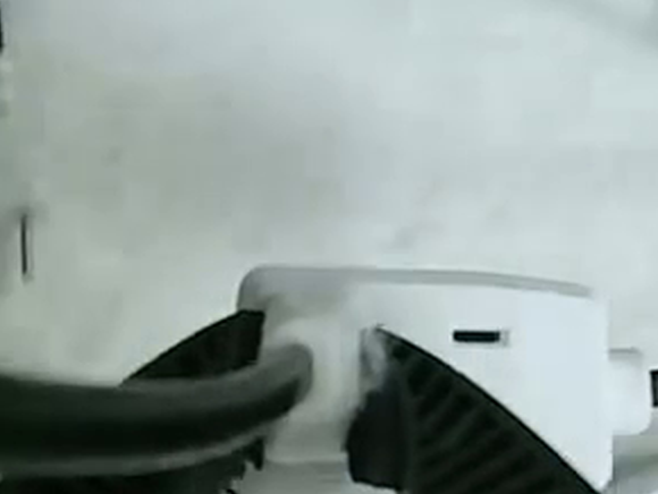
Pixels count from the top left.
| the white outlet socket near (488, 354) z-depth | 0.150m |
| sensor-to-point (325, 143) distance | 0.248m |
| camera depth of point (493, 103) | 0.257m |
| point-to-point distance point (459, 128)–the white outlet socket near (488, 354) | 0.114m |
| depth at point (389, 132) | 0.251m |
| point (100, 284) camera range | 0.233m |
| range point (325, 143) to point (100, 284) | 0.063m |
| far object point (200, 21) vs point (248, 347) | Point (200, 21) |
